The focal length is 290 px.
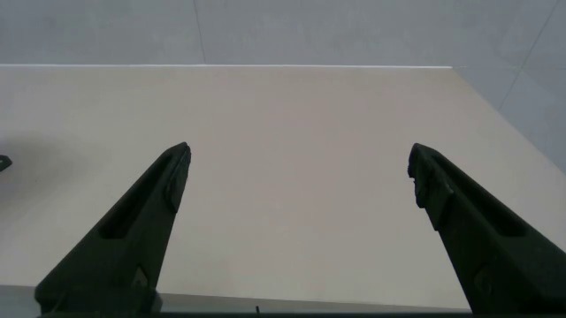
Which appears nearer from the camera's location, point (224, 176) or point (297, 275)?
point (297, 275)

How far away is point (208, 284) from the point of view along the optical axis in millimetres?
305

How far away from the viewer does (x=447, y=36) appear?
67.5 centimetres

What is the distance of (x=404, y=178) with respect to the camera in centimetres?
40.2

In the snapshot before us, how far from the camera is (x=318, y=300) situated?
292 millimetres

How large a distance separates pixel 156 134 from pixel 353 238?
1.148 ft

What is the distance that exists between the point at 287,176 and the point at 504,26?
0.65 metres

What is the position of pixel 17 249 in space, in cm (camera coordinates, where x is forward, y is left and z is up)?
(34.1, 30.8, -10.6)

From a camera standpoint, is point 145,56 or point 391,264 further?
point 145,56

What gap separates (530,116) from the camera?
81.8cm

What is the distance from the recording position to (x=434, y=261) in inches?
12.57

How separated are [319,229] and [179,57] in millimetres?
602

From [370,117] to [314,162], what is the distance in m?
0.15

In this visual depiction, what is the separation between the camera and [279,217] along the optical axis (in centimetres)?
36.2

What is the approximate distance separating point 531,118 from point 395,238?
0.79 m

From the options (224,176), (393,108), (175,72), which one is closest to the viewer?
(224,176)

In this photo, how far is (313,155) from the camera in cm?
43.9

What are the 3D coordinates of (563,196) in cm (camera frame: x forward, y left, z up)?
(38.4, -37.9, -4.9)

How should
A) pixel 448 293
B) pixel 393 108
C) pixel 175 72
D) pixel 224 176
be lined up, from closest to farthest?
pixel 448 293
pixel 224 176
pixel 393 108
pixel 175 72

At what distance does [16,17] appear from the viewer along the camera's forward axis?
27.47 inches

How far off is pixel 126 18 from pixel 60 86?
216 millimetres

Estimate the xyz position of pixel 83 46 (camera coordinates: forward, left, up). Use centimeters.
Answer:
(73.6, 49.9, 28.9)

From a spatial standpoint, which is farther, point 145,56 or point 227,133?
point 145,56
